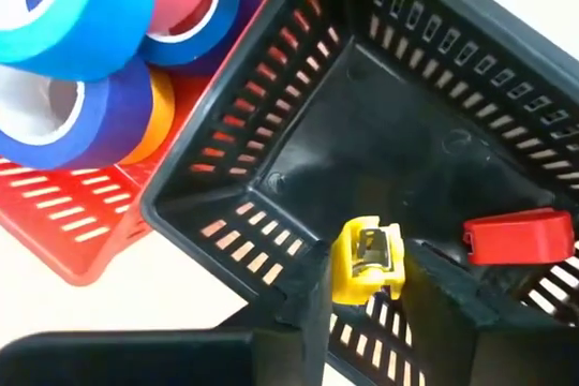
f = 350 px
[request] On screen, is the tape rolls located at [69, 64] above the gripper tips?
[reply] yes
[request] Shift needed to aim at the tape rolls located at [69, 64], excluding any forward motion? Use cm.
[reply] left: 9.5 centimeters, up: 5.6 centimeters
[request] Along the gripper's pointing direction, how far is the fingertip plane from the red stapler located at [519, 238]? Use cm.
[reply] 2.3 centimeters
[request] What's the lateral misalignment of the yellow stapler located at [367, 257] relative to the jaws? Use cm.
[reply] left: 0.2 centimeters
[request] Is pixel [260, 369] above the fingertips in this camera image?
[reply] no
